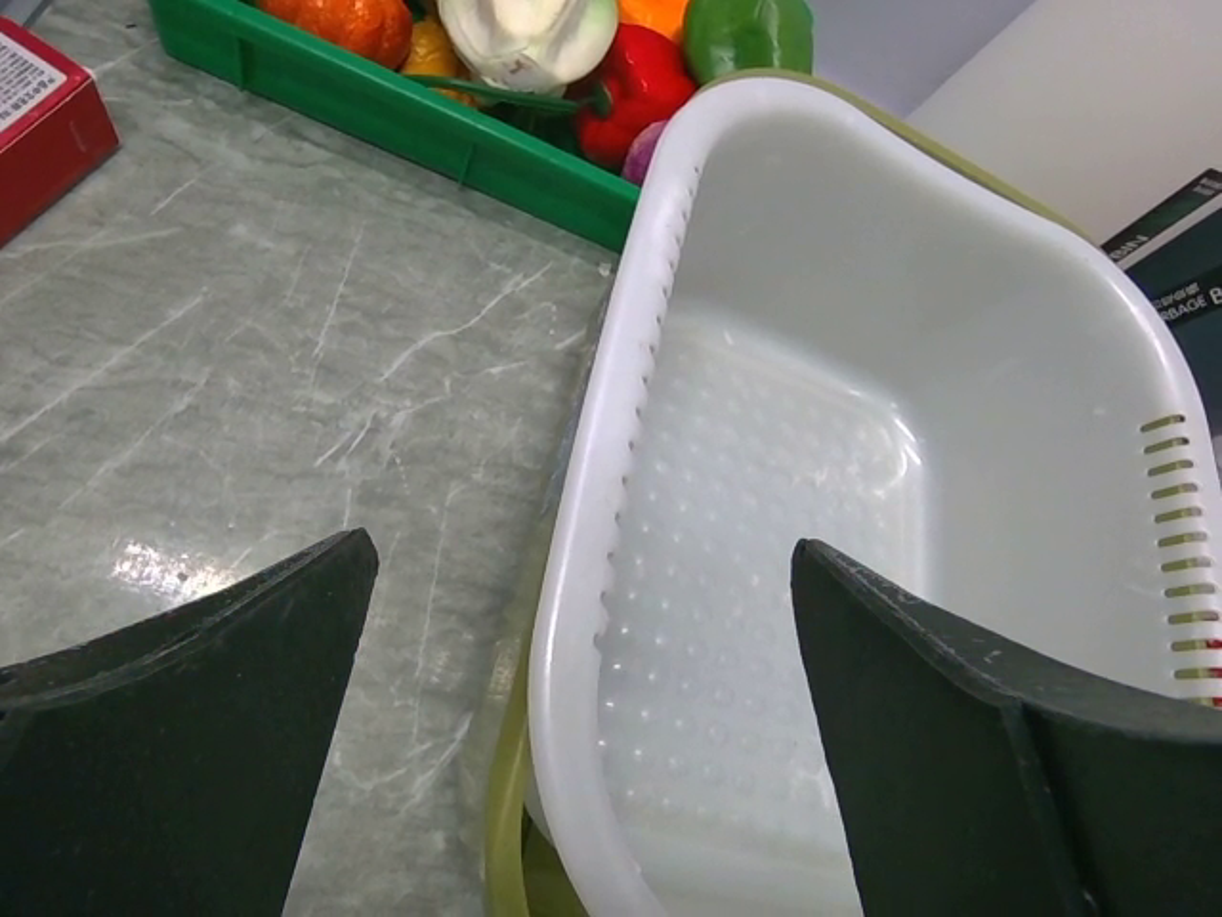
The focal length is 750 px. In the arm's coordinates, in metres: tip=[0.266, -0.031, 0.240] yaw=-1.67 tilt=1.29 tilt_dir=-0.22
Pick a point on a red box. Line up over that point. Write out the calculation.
Red box: pixel (58, 132)
Where the gripper would land: (404, 673)
Gap right in the picture ≈ -0.186 m
Gap up in the picture ≈ 0.223 m
Picture right, in the arm's axes = (cos(yaw), sin(yaw)) = (cos(-1.67), sin(-1.67)) = (-0.099, -0.995)
Picture up, in the arm's axes = (-sin(yaw), cos(yaw)) = (0.995, -0.099)
Move = gap right × picture right + gap up × picture up = -0.186 × (-0.099, -0.995) + 0.223 × (0.995, -0.099) = (0.240, 0.163) m
Target = tip + move = (0.266, -0.031) + (0.240, 0.163) = (0.506, 0.132) m
Distance to move = √(0.240² + 0.163²) = 0.290 m
Lined up already (within 0.02 m)? 0.290 ≥ 0.02, so no
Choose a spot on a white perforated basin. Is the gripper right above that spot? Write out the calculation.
White perforated basin: pixel (860, 354)
Where the gripper would land: (404, 673)
Gap right in the picture ≈ 0.231 m
Gap up in the picture ≈ 0.188 m
Picture right, in the arm's axes = (cos(yaw), sin(yaw)) = (cos(-1.67), sin(-1.67)) = (-0.099, -0.995)
Picture up, in the arm's axes = (-sin(yaw), cos(yaw)) = (0.995, -0.099)
Move = gap right × picture right + gap up × picture up = 0.231 × (-0.099, -0.995) + 0.188 × (0.995, -0.099) = (0.164, -0.248) m
Target = tip + move = (0.266, -0.031) + (0.164, -0.248) = (0.430, -0.279) m
Distance to move = √(0.164² + (-0.248)²) = 0.297 m
Lined up (within 0.02 m)? 0.297 ≥ 0.02, so no
